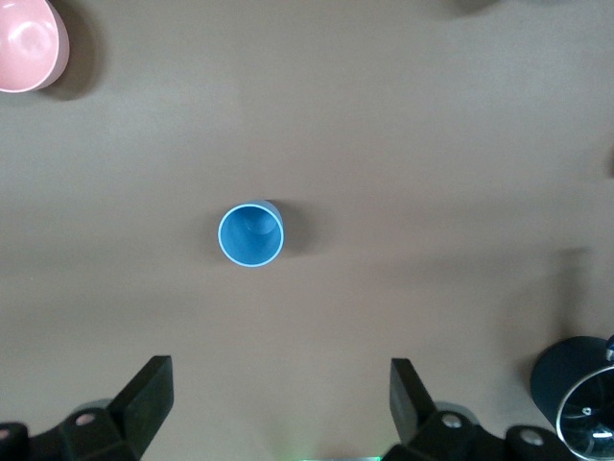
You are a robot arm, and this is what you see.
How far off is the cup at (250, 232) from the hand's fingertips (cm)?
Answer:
38.7
